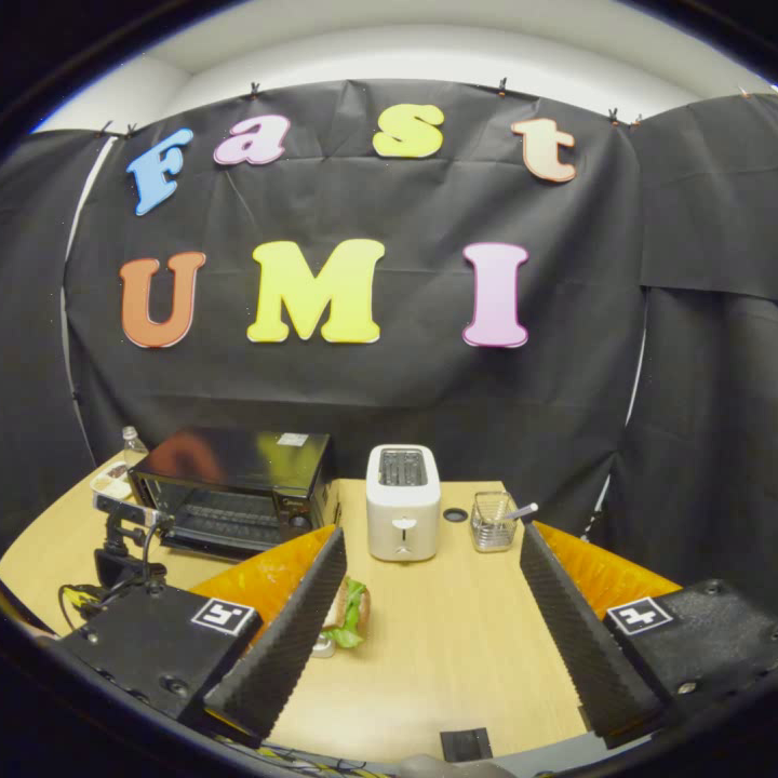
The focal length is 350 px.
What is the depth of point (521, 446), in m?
0.917
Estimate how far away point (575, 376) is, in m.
0.881
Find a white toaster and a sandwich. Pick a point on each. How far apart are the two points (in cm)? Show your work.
White toaster: at (401, 471), depth ≈ 56.9 cm
Sandwich: at (348, 617), depth ≈ 32.1 cm
Difference in the image plane ≈ 15.7 cm
Depth difference = 56.9 - 32.1 = 24.8 cm
Distance = √(difference in the image plane² + depth difference²) = √(15.7² + 24.8²) = 29.4 cm
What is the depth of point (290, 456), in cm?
52.9
